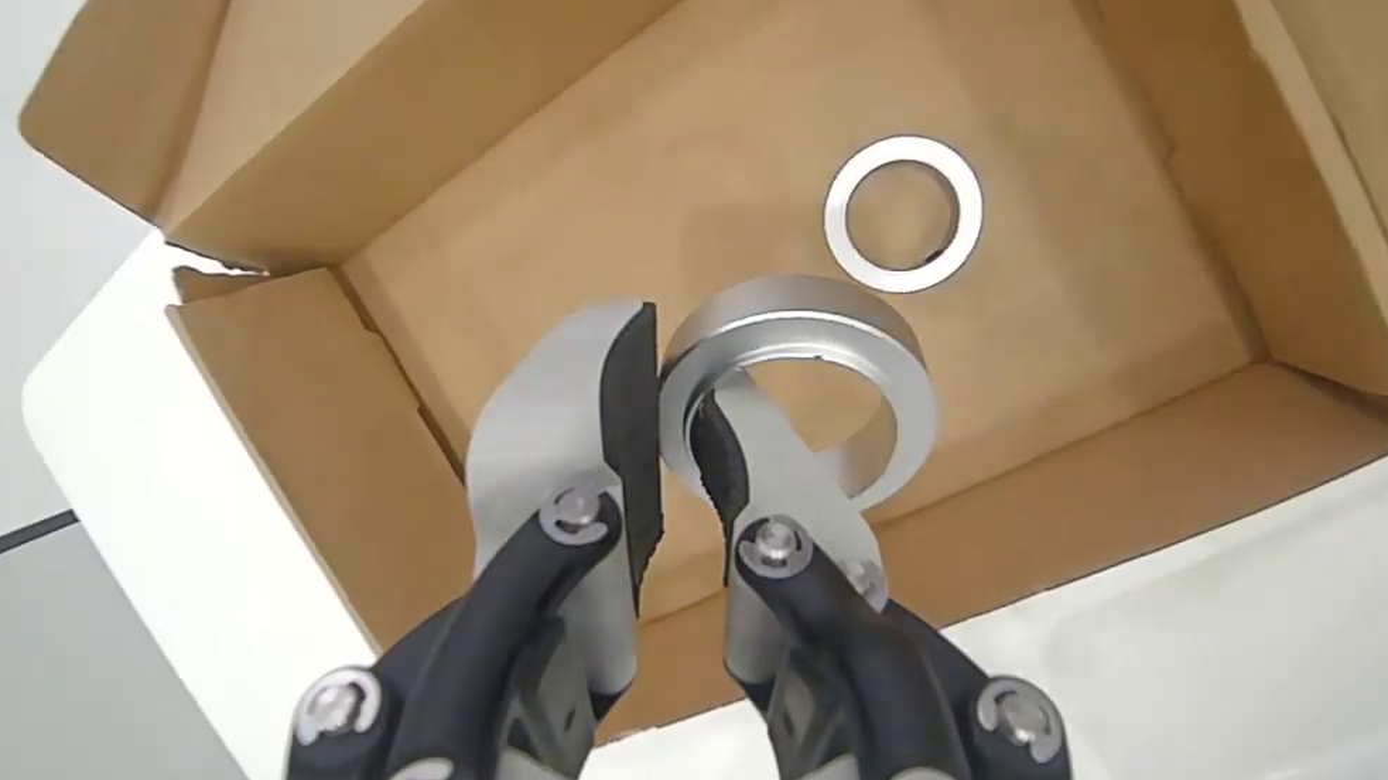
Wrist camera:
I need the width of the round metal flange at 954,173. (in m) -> 0.050 m.
